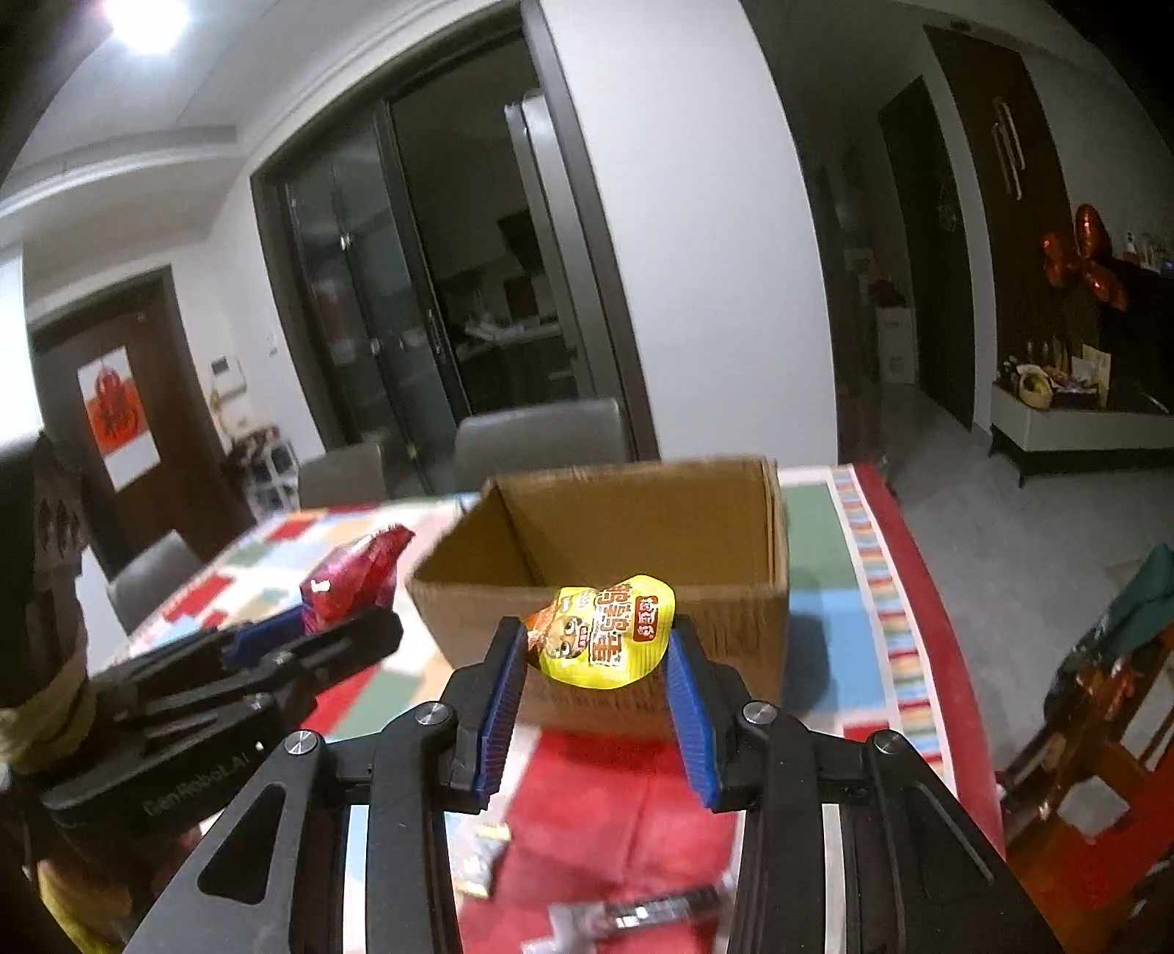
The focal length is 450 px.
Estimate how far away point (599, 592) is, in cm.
12.3
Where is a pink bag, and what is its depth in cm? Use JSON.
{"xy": [359, 576], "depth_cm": 14.0}
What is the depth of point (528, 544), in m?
0.42
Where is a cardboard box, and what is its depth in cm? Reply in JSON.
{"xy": [646, 514], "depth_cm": 36.1}
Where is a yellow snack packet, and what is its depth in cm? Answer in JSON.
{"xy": [606, 631], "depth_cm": 11.3}
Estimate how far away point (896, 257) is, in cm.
240.7
